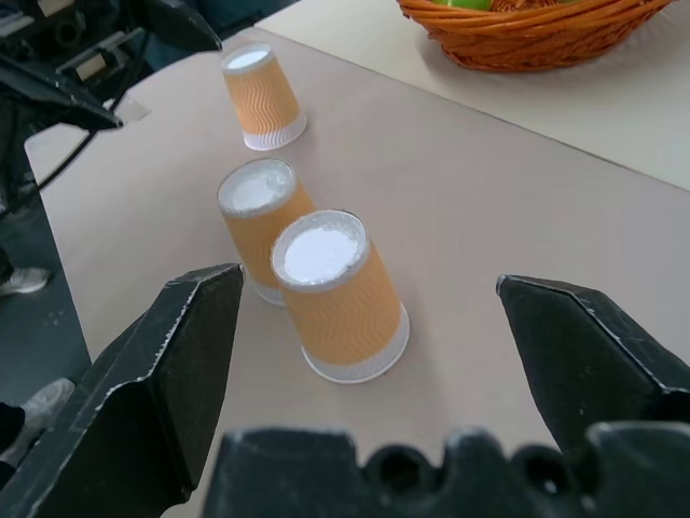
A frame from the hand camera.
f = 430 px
Measured from the camera, the farther of pixel [597, 117] and pixel [621, 276] is pixel [597, 117].
The distance separating pixel [597, 117] and pixel [358, 396] is roughly 12.0 inches.
The 3D distance between pixel [553, 399] and pixel [587, 17] comes to 14.4 inches.
The distance from the camera to pixel [512, 78] is 16.5 inches.
Ranking pixel [453, 263] and pixel [553, 399] by depth, the farther comes out as pixel [453, 263].
Checking pixel [587, 17] against pixel [358, 396], the one with less depth is pixel [358, 396].
Going straight from pixel [512, 78] to pixel [621, 276] covers 9.9 inches.
